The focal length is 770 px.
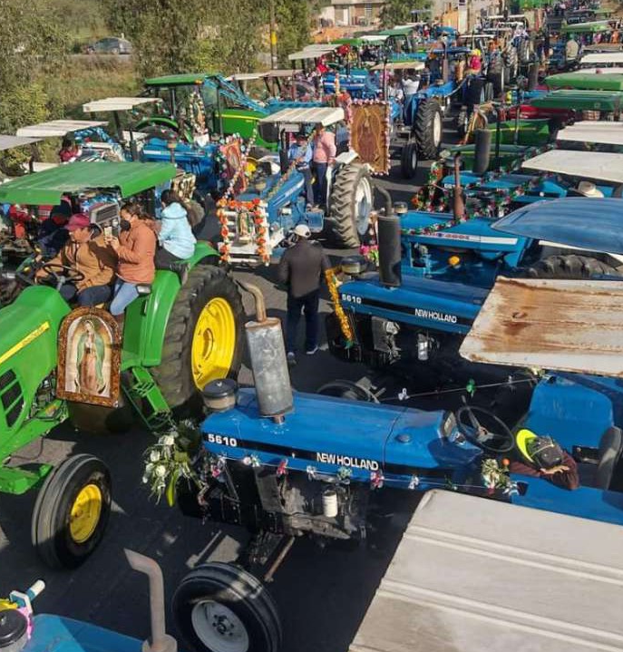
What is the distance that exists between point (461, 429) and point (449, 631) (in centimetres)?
206

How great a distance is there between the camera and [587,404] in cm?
433

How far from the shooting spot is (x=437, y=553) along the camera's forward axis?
7.59ft

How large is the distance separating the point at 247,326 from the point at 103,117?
660 inches

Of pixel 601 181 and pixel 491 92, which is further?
pixel 491 92

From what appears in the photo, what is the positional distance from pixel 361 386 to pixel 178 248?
5.91 ft

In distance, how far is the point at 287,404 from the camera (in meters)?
4.13

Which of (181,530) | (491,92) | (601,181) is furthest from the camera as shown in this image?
(491,92)

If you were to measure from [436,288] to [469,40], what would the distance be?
18526 millimetres

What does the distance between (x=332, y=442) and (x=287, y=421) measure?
29cm

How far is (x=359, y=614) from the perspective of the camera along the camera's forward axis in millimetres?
4332

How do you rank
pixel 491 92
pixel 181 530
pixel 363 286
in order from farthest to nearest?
pixel 491 92 > pixel 363 286 > pixel 181 530

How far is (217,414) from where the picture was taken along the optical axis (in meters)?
4.32

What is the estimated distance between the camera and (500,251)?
6917 millimetres

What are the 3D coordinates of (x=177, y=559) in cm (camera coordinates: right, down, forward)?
(-84, 146, 478)

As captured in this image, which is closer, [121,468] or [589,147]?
[121,468]

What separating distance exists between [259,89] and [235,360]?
697 inches

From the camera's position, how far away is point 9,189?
5.82 metres

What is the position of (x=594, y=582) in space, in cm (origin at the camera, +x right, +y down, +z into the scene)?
(79, 71, 213)

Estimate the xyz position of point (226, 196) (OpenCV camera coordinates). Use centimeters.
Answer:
(-107, -163, 964)

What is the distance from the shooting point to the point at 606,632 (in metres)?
1.94

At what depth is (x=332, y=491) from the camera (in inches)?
162

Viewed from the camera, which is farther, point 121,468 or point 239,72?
point 239,72
